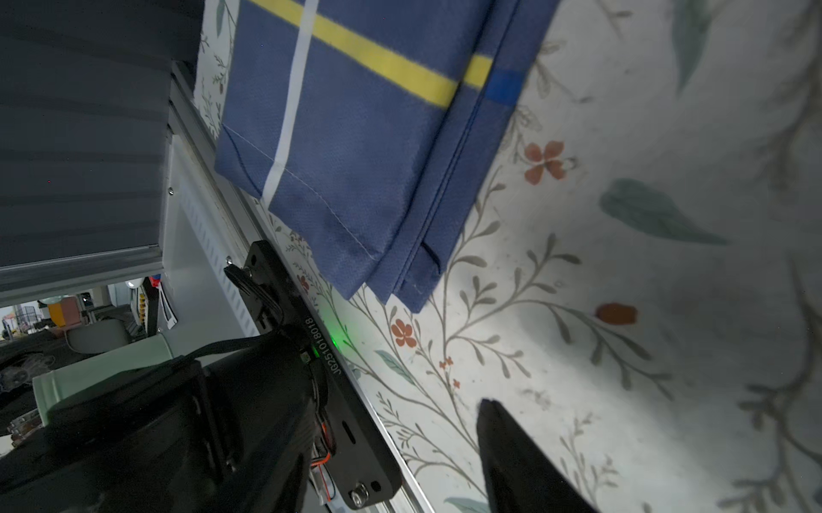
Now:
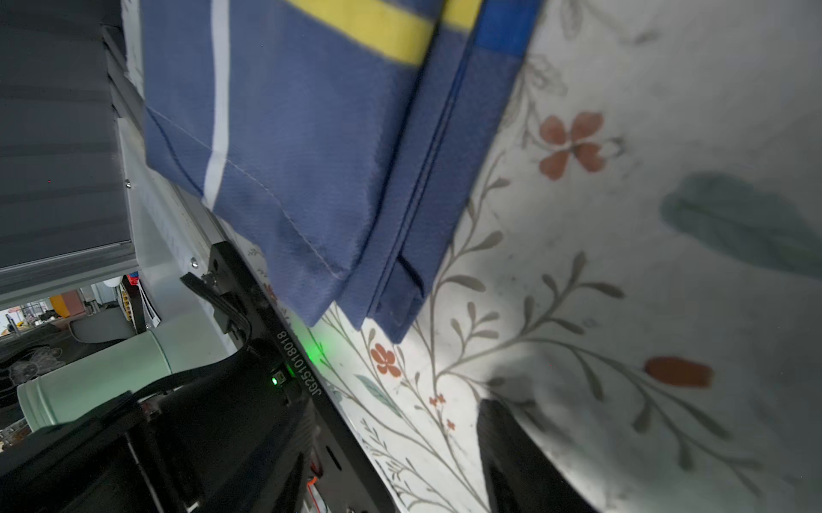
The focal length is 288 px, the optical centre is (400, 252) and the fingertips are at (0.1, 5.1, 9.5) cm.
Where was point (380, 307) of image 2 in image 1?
[404, 284]
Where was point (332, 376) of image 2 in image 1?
[353, 355]
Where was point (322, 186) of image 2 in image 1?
[366, 188]
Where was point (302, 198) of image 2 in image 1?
[347, 198]
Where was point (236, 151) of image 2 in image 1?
[294, 162]
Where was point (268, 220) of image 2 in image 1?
[316, 216]
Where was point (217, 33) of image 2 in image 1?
[294, 76]
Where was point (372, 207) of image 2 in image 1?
[406, 203]
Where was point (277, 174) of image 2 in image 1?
[327, 180]
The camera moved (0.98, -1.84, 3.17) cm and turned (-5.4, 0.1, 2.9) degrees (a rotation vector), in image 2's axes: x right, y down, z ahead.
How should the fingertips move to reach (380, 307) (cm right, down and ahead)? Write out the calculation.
In image 1: (404, 284)
Lens distortion: small
Without the rotation = (404, 284) rotated by (5.4, -0.1, -2.9) degrees = (404, 257)
Parallax in y = 257 - 307 = -50 px
Pixels from centre = 257 - 252 = 5 px
Depth = (focal length · move down - pixels from centre · move ahead) / parallax = (288 · (-1.84) - 5 · 3.17) / (-50) = (-529.92 - 15.85) / (-50) = -545.77 / (-50) = 10.9 cm
Right of the camera ≈ -0.8 cm
Down from the camera ≈ 1.9 cm
Offset = (right, down, depth) - fingertips = (-0.8, 1.9, 10.9) - (0.1, 5.1, 9.5) = (-0.9, -3.2, 1.4) cm
Between the fingers? no
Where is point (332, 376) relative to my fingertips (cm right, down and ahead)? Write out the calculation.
In image 1: (353, 355)
Lens distortion: small
Without the rotation = (353, 355) rotated by (5.4, -0.1, -2.9) degrees = (358, 327)
Parallax in y = 327 - 376 = -49 px
Pixels from centre = 327 - 252 = 75 px
Depth = (focal length · move down - pixels from centre · move ahead) / parallax = (288 · (-1.84) - 75 · 3.17) / (-49) = (-529.92 - 237.75) / (-49) = -767.67 / (-49) = 15.7 cm
Right of the camera ≈ -3.7 cm
Down from the camera ≈ 6.3 cm
Offset = (right, down, depth) - fingertips = (-3.7, 6.3, 15.7) - (0.1, 5.1, 9.5) = (-3.8, 1.2, 6.2) cm
Between the fingers? no
